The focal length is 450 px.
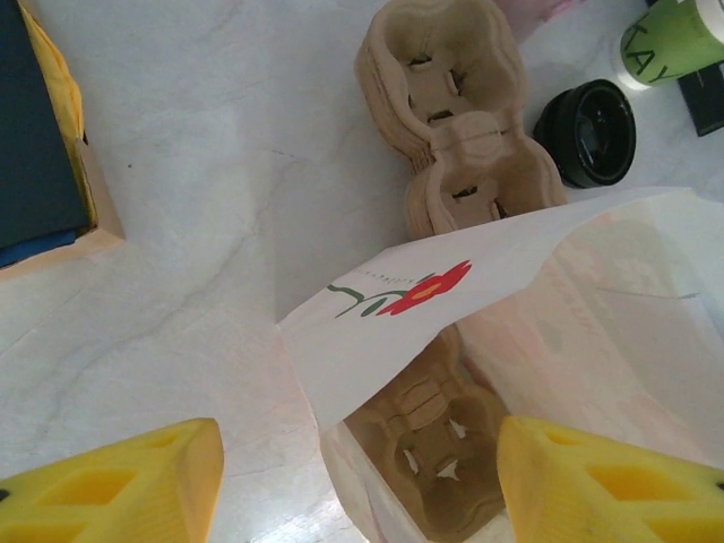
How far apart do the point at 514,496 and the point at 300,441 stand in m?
0.287

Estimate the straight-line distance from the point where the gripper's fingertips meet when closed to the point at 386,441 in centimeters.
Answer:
25.1

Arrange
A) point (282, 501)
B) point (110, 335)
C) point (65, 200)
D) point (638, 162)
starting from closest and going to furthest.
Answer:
point (65, 200)
point (110, 335)
point (282, 501)
point (638, 162)

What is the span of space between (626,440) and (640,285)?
0.116m

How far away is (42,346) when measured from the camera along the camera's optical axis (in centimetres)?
31.0

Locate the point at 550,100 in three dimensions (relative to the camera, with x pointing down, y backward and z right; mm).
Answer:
(-165, -420, 185)

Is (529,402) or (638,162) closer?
(529,402)

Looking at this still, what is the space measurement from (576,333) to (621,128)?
28.8cm

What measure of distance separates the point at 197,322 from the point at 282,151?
15.1cm

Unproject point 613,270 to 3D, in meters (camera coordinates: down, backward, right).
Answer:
(-0.001, -0.153, 0.089)

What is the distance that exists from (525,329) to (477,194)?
0.445ft

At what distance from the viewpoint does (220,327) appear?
1.112 ft

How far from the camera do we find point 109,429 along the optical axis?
0.317m

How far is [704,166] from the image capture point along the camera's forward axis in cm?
46.1

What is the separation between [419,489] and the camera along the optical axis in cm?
34.2

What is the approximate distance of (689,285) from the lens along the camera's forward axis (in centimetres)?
12.9

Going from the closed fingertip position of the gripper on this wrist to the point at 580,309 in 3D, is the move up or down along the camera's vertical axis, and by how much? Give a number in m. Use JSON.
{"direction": "up", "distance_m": 0.020}

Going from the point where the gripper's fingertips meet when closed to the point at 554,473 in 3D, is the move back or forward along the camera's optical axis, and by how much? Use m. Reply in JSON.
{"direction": "back", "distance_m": 0.024}

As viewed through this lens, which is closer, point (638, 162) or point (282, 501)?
point (282, 501)

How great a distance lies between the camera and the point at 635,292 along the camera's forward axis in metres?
0.150

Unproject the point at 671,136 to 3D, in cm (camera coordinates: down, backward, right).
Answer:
(-14.1, -45.3, 32.5)

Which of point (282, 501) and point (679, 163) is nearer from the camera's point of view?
point (282, 501)

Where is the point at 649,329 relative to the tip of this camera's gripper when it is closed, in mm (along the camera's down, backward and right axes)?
(-15, -62, 103)

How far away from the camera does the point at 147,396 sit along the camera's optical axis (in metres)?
0.324

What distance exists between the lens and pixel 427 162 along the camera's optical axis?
0.308 meters

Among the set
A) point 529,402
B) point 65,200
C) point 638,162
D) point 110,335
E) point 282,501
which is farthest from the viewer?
point 638,162

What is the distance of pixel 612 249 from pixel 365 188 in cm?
24.7
